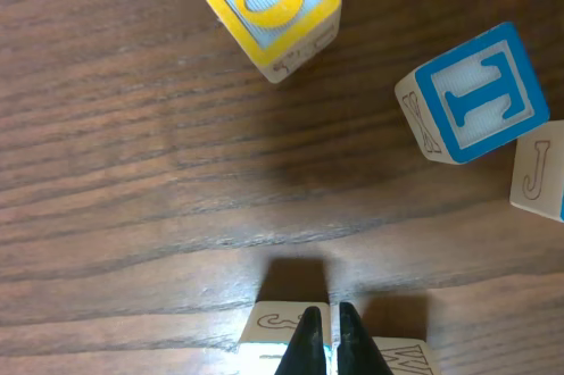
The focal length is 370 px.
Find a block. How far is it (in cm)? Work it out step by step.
Pixel: (471, 98)
Edges: (449, 51), (497, 147)
Apparent size = sqrt((497 - 449)**2 + (147 - 51)**2) = 107 px
Physical size ~ 3.0 cm
Depth = focal length * physical size / apparent size = 370 * 3.0 / 107 = 10.4 cm
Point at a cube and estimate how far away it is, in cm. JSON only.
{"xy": [283, 30], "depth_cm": 10.0}
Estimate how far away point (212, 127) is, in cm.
13.5
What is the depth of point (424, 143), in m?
0.126
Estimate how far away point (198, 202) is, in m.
0.139
